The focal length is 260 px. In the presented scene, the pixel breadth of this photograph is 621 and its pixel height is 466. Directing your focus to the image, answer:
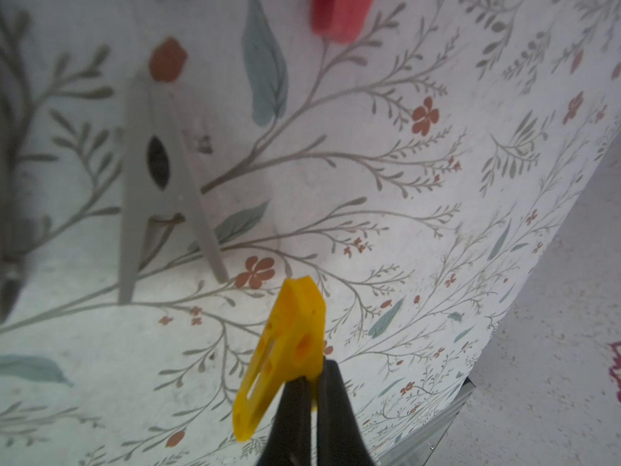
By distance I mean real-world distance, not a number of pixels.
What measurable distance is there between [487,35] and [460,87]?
0.019 m

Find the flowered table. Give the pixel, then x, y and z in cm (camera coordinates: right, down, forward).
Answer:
(447,181), at (7.1, -2.5, 13.4)

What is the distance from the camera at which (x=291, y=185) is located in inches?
3.62

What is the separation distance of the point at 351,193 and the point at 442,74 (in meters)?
0.055

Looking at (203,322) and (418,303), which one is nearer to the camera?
(203,322)

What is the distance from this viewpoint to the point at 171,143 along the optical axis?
5.9cm

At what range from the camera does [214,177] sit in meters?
0.079

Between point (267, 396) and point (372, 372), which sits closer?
point (267, 396)

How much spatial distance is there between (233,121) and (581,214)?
37.6cm

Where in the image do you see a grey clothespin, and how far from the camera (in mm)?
(161, 181), 63 mm

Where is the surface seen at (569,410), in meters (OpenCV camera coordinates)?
(0.319, 0.204, 0.320)

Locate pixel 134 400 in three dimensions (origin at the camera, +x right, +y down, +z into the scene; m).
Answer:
(-0.070, 0.063, 0.106)

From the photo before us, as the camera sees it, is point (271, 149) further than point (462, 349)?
No

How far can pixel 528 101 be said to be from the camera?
0.437 feet

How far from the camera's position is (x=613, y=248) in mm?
262

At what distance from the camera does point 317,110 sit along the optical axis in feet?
0.273

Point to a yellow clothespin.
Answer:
(286,343)

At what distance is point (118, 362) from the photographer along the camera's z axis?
9.4 cm

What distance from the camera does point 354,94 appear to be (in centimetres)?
8.7

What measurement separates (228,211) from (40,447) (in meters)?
0.106
